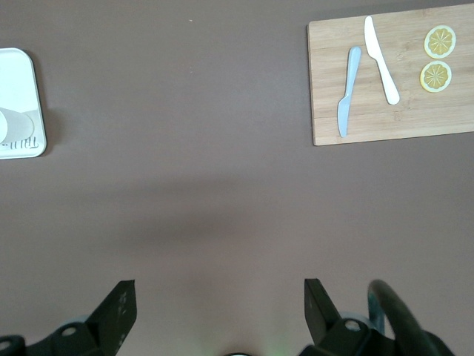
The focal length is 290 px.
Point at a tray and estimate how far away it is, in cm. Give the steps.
Pixel: (19, 75)
Edges: (23, 51), (23, 158)
Size in the image = 158 − 51 = 107 px
Real size ≈ 22.0 cm
Distance = focal length × real size / size in the image = 290 × 22.0 / 107 = 59.6 cm
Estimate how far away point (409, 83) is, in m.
0.565
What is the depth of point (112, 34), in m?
0.577
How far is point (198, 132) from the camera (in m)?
0.603
